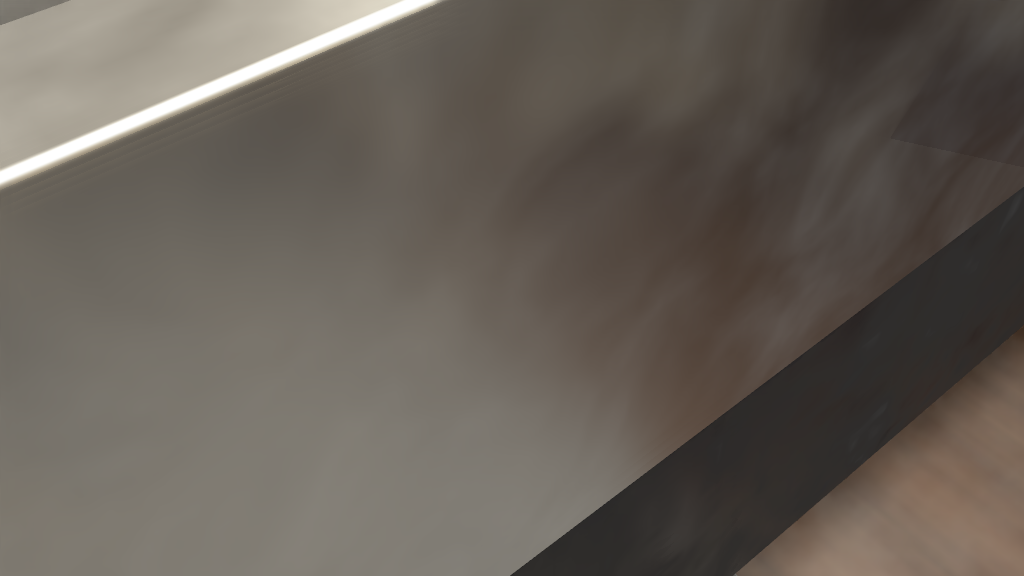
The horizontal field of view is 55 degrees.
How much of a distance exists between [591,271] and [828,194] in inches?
3.59

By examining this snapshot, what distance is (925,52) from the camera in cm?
25.6

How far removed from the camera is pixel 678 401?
10.99 inches

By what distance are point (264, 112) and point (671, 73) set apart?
87mm

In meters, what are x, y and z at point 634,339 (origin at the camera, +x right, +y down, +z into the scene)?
(0.030, 0.013, 0.241)

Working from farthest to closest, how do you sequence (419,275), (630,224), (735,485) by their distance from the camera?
(735,485) > (630,224) > (419,275)

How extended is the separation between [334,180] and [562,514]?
0.495ft

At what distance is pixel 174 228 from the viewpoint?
0.135 meters

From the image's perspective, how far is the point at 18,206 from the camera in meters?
0.119

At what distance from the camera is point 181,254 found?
0.454ft

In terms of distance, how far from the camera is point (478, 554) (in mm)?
251

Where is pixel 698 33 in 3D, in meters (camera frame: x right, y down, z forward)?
(0.036, -0.049, 0.188)

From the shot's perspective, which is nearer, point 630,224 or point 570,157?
point 570,157

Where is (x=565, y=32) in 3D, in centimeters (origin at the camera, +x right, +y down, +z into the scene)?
(0.9, -4.3, 16.4)

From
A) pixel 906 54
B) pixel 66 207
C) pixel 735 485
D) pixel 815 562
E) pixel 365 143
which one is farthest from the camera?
pixel 815 562

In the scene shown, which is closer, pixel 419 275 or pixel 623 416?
pixel 419 275

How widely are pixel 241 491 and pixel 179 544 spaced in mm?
14

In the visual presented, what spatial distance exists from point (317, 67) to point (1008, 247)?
36.2 centimetres

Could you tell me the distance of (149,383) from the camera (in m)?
0.148

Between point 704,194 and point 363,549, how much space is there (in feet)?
0.359

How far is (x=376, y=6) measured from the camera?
140 millimetres

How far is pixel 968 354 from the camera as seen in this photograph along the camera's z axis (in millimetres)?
471
